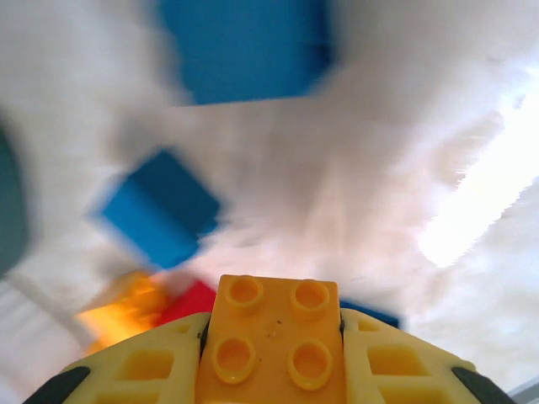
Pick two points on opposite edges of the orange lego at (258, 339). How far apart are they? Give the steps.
Actual span ≈ 3.0 cm
Opposite edges: (207, 339), (341, 339)
Span in the image = 341 − 207 = 134 px
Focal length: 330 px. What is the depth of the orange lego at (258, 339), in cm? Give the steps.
Distance from the camera = focal length × actual span / span in the image = 330 × 3.0 / 134 = 7.4 cm
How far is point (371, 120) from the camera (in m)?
0.11
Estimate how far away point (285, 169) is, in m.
0.13
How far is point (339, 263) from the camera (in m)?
0.15
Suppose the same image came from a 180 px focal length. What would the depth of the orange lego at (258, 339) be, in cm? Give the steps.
Distance from the camera = focal length × actual span / span in the image = 180 × 3.0 / 134 = 4.0 cm
